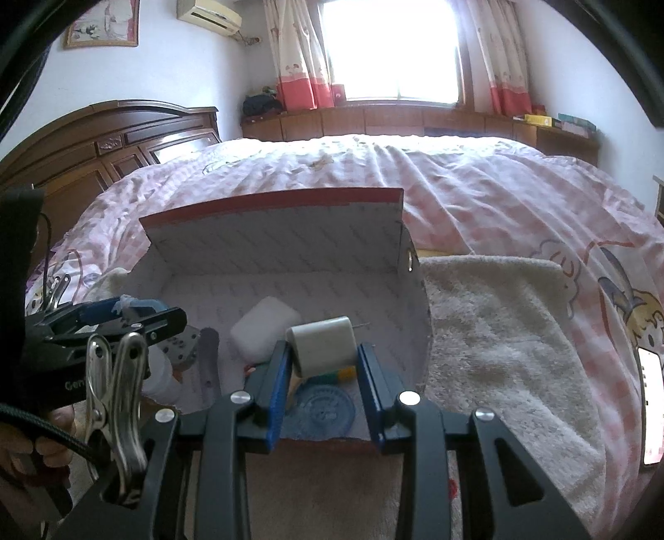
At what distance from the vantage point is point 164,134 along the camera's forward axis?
44.32 inches

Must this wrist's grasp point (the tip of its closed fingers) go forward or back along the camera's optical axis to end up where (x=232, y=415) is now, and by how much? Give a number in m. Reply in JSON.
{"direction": "back", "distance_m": 0.063}

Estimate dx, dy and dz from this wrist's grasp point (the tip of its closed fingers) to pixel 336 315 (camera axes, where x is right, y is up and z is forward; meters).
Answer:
(0.012, 0.011, 0.080)

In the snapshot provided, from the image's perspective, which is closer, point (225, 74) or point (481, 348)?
point (481, 348)

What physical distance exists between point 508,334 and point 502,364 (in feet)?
0.106

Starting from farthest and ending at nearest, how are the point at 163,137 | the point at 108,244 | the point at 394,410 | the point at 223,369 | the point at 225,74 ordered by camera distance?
the point at 225,74 → the point at 163,137 → the point at 108,244 → the point at 223,369 → the point at 394,410

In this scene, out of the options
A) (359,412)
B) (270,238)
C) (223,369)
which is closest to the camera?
(359,412)

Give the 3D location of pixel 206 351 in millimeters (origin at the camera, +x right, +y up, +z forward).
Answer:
(-89, -52, 178)

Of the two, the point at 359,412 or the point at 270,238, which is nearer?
the point at 359,412

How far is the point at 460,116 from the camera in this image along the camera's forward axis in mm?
1629

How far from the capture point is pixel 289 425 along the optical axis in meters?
0.139

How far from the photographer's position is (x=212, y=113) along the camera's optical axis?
59.89 inches

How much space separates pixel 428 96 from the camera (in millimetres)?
1951

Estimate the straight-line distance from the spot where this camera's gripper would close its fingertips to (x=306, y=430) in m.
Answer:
0.053

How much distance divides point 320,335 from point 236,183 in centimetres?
48.0

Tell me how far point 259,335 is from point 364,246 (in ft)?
0.374

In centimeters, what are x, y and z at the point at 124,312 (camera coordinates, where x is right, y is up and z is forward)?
(-16.5, -2.3, 16.6)

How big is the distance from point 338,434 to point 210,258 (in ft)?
0.715

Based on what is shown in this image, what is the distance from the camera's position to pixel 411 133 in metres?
1.838

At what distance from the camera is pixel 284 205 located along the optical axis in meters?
0.198

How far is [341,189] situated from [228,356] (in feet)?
0.523

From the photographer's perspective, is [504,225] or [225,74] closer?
[504,225]

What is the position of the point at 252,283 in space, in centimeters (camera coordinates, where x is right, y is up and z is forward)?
(-6.9, 0.1, 25.2)

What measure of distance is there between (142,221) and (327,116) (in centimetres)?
219.4

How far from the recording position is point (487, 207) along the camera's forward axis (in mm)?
273

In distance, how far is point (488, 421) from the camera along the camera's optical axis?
57 millimetres

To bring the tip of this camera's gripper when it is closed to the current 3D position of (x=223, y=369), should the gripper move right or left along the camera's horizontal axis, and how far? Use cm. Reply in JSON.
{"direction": "left", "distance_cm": 7.9}
